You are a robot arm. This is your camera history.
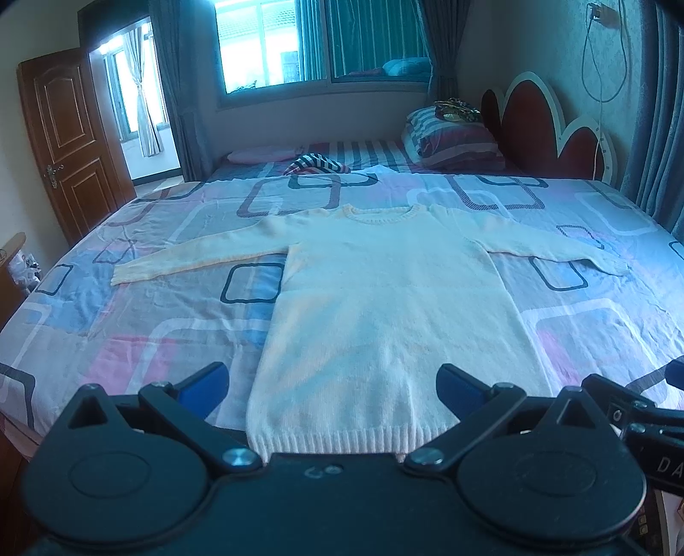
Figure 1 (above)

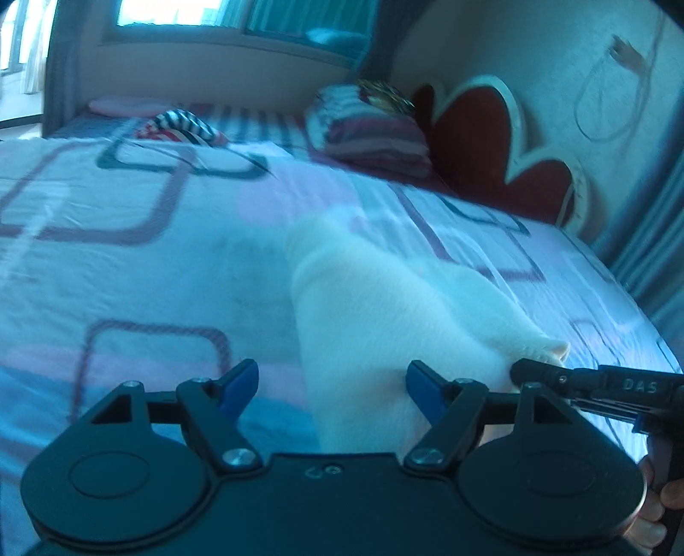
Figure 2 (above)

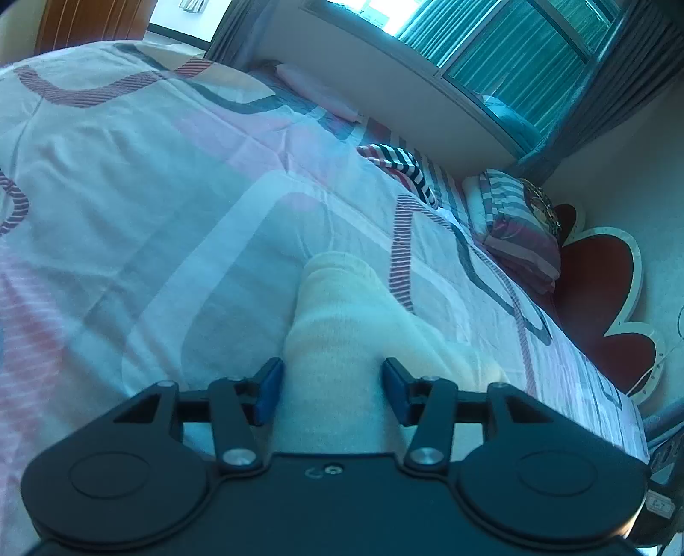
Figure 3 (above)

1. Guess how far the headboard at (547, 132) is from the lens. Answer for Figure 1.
roughly 4.1ft
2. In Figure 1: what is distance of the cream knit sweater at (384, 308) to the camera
roughly 1.5ft
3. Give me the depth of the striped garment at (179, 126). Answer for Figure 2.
roughly 2.5ft
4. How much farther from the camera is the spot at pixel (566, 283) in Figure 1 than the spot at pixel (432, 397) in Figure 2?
1.2ft
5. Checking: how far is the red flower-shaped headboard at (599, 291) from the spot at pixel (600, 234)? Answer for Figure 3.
roughly 1.2ft
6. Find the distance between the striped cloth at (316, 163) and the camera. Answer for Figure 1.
roughly 4.4ft
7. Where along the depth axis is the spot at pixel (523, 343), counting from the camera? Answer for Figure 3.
roughly 1.3ft
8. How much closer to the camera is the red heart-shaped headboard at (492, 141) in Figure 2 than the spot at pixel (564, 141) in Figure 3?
0.8ft
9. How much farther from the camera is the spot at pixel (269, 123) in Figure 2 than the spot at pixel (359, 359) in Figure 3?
4.4ft
